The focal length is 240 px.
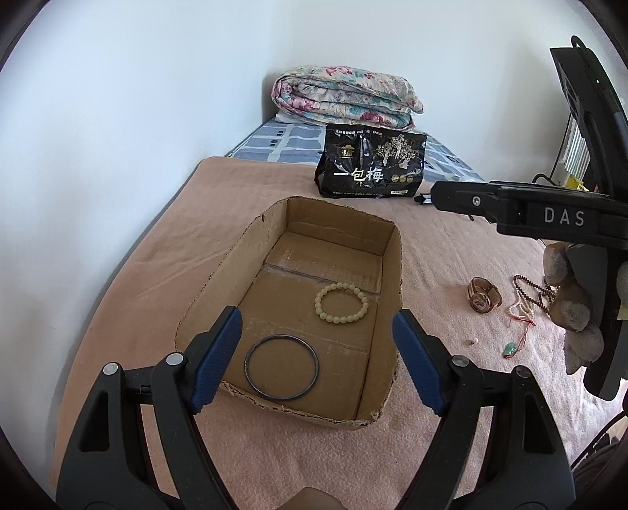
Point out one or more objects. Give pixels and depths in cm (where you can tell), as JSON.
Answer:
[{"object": "folded floral quilt", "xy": [345, 98], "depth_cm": 98.6}, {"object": "black snack bag", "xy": [371, 165], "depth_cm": 46.3}, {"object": "thin dark bangle", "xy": [281, 367]}, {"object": "shallow cardboard box", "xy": [389, 251]}, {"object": "pale bead bracelet", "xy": [342, 303]}, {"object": "brown bead string", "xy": [532, 290]}]

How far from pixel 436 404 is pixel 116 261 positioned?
0.412 meters

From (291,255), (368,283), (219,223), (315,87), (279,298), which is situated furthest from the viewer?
(315,87)

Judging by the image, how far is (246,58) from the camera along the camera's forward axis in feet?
2.107

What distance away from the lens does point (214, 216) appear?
0.390 meters

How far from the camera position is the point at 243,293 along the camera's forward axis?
270 mm

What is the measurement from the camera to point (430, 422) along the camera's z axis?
0.173 m

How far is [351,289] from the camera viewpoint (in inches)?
11.37

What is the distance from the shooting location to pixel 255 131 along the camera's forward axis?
36.25 inches

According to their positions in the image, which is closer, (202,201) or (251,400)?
(251,400)

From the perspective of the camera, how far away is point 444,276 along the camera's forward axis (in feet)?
1.097

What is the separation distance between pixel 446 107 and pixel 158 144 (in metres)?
1.761

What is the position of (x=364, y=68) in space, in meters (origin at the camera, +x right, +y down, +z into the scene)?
(0.318, -1.149, 1.217)

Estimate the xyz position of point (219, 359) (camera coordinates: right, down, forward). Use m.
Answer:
(-0.036, 0.043, 0.080)

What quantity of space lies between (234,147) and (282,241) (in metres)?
0.576

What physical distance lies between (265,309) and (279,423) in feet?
0.417

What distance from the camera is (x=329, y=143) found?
0.420 metres

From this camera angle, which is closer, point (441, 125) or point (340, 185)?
point (340, 185)
